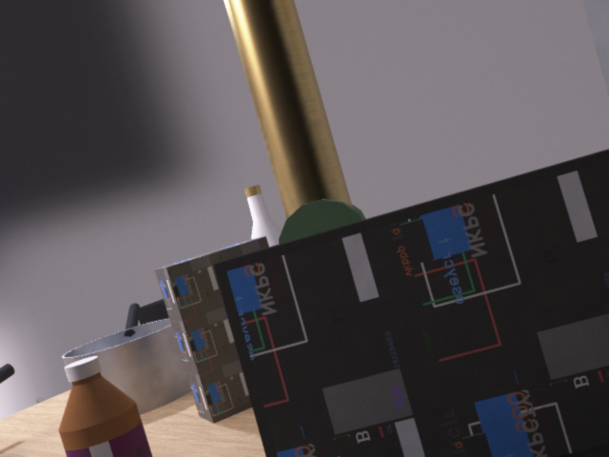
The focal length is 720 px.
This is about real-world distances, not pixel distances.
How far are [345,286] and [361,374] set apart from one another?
0.07m

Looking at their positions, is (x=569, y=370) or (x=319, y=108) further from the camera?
(x=319, y=108)

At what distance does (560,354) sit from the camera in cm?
52.2

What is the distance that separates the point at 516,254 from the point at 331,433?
0.630ft

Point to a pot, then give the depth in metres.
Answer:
(140, 362), 1.129 metres

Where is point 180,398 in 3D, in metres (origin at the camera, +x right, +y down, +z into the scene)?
(-0.200, 0.274, 1.159)

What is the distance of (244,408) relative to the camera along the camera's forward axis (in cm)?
97.2

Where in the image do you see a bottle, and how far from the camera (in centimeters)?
(100, 416), 61.9 centimeters

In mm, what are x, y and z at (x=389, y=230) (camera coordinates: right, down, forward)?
(64, 2, 541)

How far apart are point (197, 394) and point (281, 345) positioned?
0.47 m

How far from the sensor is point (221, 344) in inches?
38.06

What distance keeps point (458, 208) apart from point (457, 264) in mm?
41

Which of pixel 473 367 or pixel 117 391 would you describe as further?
pixel 117 391

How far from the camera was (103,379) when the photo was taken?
0.65m

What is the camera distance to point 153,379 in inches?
44.78

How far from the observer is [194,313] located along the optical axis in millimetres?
955

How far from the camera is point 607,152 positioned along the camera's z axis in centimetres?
52.2

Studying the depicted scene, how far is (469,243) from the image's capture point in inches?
20.98

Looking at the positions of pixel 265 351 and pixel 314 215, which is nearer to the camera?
pixel 265 351
